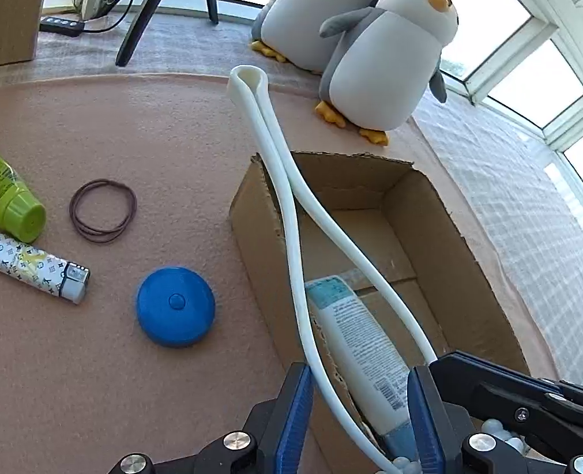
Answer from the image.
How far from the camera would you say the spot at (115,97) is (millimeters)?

Close to 290 millimeters.

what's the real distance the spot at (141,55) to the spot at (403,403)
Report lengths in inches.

Looks like 16.7 inches.

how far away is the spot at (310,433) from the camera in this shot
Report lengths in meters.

Maybe 0.197 meters.

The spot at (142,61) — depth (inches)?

13.3 inches from the camera.

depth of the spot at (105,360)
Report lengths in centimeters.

Around 17.6 centimeters.

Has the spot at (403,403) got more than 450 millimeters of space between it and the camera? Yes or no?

No

